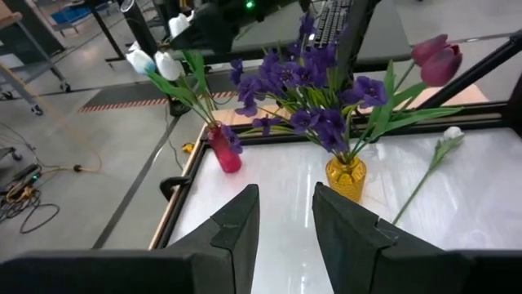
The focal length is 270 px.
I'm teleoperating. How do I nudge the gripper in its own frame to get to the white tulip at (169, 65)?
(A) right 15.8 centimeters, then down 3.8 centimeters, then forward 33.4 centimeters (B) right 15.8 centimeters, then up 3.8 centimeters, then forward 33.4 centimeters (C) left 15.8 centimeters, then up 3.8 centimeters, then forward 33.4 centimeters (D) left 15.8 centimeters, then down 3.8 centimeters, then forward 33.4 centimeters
C
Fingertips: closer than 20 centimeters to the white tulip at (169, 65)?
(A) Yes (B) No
B
